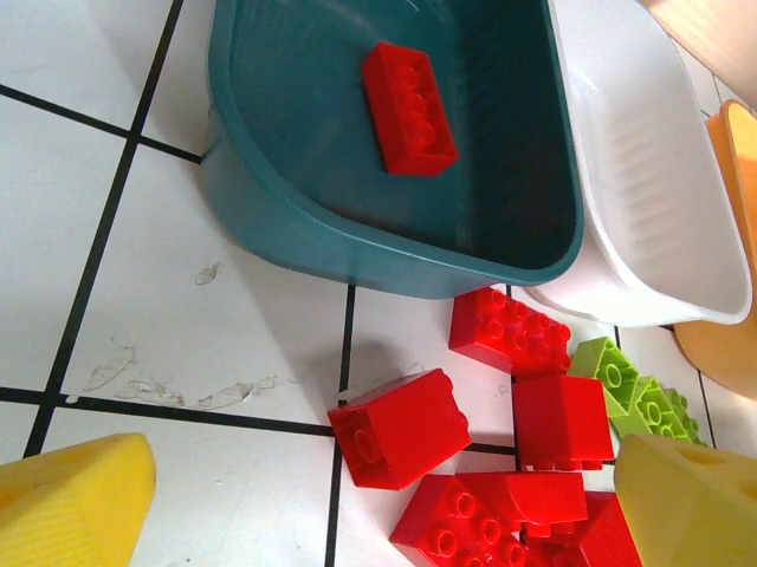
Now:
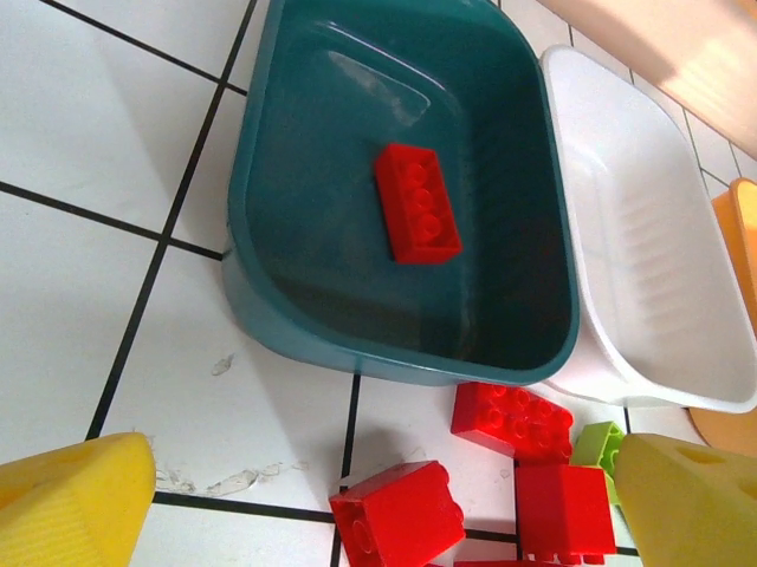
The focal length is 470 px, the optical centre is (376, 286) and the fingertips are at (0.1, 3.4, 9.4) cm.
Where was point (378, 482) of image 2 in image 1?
[380, 391]
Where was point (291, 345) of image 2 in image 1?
[284, 246]
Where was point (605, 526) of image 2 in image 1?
[603, 433]
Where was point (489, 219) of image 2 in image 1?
[483, 130]
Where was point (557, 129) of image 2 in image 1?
[556, 29]
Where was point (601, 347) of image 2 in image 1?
[604, 253]
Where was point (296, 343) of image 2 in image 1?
[290, 239]
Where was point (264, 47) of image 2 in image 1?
out of view
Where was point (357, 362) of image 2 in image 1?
[353, 265]
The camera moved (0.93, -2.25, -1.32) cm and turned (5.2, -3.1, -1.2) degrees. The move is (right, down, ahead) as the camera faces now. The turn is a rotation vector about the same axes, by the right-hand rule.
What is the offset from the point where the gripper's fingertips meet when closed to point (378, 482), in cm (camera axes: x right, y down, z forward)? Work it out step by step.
Match in image 1: (380, 391)
Lens distortion: small
Without the rotation = (380, 391) rotated by (-5.2, 3.1, 1.2) degrees = (403, 437)
Disparity in y = 437 - 482 = -45 px
Pixels from centre = 437 - 286 = 151 px
Depth = (focal length · move down - pixels from centre · move ahead) / disparity = (470 · (-2.25) - 151 · (-1.32)) / (-45) = (-1057.5 - (-199.32)) / (-45) = -858.18 / (-45) = 19.1 cm
Right of the camera = (x - centre x) · depth / focal length = (378 - 376) · 19.1 / 470 = 0.1 cm
Down from the camera = (y - centre y) · depth / focal length = (482 - 286) · 19.1 / 470 = 8.0 cm
From the fingertips = (right, down, depth) - fingertips = (0.1, 8.0, 19.1) - (0.1, 3.4, 9.4) = (0.0, 4.6, 9.7) cm
Between the fingers? no
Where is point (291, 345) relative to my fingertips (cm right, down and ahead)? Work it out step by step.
Match in image 1: (284, 246)
Lens distortion: small
Without the rotation = (284, 246) rotated by (-5.2, 3.1, 1.2) degrees = (311, 287)
Disparity in y = 287 - 345 = -58 px
Pixels from centre = 287 - 286 = 1 px
Depth = (focal length · move down - pixels from centre · move ahead) / disparity = (470 · (-2.25) - 1 · (-1.32)) / (-58) = (-1057.5 - (-1.32)) / (-58) = -1056.18 / (-58) = 18.2 cm
Right of the camera = (x - centre x) · depth / focal length = (291 - 376) · 18.2 / 470 = -3.3 cm
Down from the camera = (y - centre y) · depth / focal length = (345 - 286) · 18.2 / 470 = 2.3 cm
From the fingertips = (right, down, depth) - fingertips = (-3.3, 2.3, 18.2) - (0.1, 3.4, 9.4) = (-3.4, -1.1, 8.8) cm
Between the fingers? no
